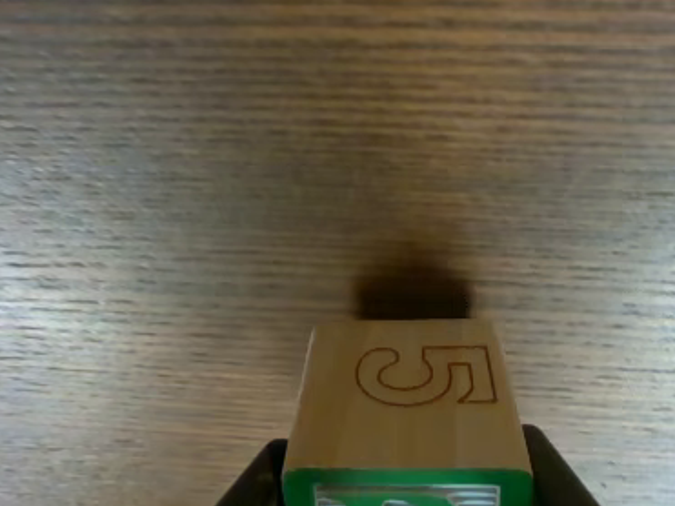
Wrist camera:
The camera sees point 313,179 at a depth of 4 in.
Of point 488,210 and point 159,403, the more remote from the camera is point 159,403.
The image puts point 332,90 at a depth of 3 in.
